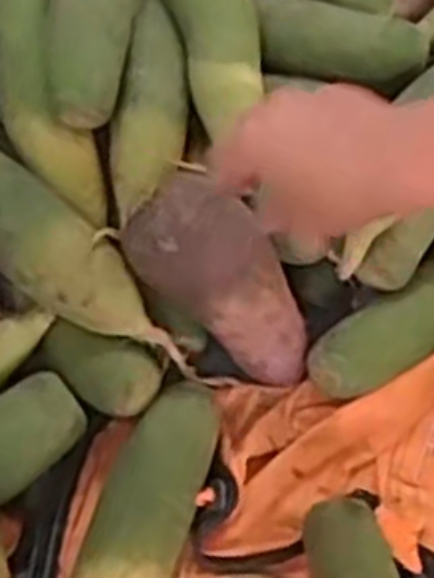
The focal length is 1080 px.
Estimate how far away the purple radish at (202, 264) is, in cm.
71.3
